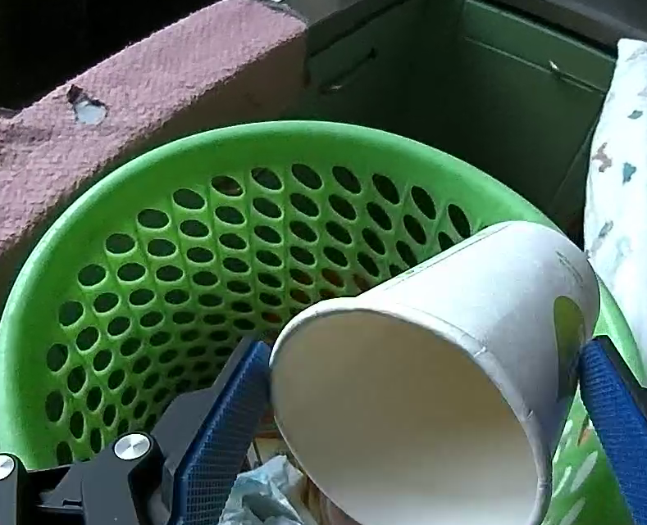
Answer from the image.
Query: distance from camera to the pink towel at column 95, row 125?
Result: about 29.9 centimetres
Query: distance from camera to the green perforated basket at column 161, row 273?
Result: about 28.2 centimetres
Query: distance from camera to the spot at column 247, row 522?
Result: about 24.4 centimetres
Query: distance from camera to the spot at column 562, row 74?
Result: about 66.5 centimetres
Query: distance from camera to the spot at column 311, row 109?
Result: about 52.5 centimetres
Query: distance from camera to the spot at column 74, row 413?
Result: about 20.2 centimetres
